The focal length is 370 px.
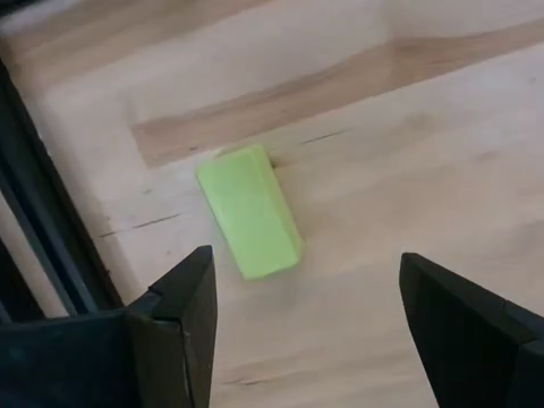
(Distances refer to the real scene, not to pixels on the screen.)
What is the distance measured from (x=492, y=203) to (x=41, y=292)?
265 mm

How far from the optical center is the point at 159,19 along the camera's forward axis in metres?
0.180

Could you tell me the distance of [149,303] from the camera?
0.233 feet

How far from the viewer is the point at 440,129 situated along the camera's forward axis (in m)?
0.173

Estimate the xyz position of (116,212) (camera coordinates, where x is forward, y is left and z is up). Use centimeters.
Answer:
(21.4, 8.7, -0.5)

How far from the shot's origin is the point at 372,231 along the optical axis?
190 mm

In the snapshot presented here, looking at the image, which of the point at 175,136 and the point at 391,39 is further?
the point at 175,136

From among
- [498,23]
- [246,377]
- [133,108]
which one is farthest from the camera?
[246,377]

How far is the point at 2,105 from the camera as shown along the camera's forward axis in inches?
7.43

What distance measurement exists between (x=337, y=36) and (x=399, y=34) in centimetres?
2.9

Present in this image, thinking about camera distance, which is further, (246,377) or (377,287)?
(246,377)

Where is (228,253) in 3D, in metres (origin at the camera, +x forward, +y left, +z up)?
(0.208, 0.024, -0.028)

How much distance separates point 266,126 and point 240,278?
86mm

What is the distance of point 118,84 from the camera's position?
19.2cm

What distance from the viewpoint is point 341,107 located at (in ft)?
0.581

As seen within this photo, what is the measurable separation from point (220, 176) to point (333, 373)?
0.136m

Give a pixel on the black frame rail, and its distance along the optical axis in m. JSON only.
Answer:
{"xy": [31, 195], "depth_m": 0.198}

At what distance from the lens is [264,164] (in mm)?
178

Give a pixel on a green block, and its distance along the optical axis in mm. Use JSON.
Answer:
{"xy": [249, 212], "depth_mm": 176}
